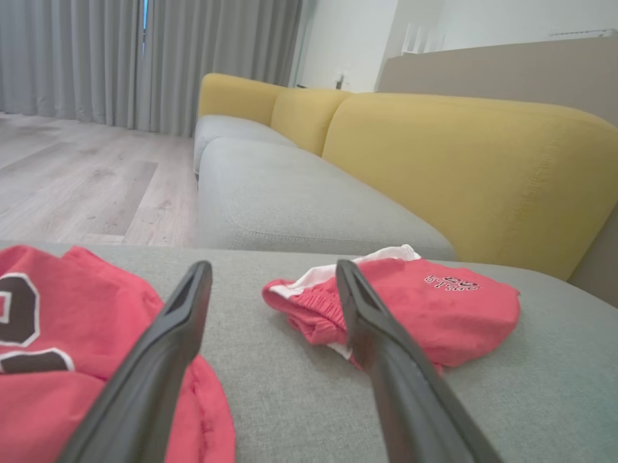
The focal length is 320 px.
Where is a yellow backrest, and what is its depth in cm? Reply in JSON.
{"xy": [507, 169], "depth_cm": 67.5}
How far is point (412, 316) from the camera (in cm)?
24.4
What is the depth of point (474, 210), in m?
0.740
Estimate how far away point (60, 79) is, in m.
2.896
